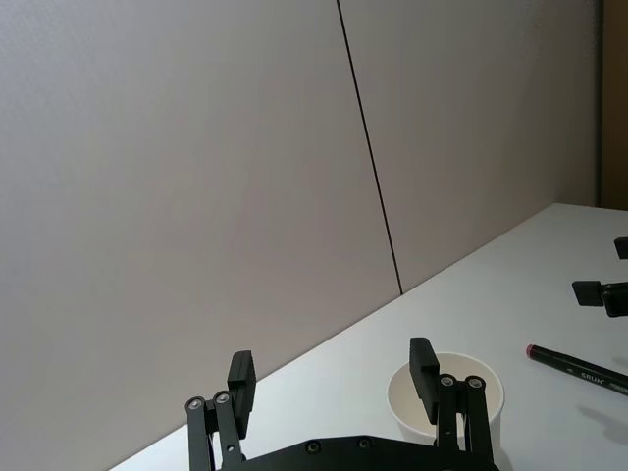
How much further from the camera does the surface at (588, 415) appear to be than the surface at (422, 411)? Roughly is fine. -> roughly 5 cm
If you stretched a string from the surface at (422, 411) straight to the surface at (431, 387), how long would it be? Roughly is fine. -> roughly 19 cm
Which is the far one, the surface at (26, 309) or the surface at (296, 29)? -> the surface at (296, 29)
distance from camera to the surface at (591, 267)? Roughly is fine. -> roughly 60 cm
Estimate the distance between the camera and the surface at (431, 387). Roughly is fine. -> roughly 16 cm
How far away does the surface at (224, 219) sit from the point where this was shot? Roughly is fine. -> roughly 49 cm
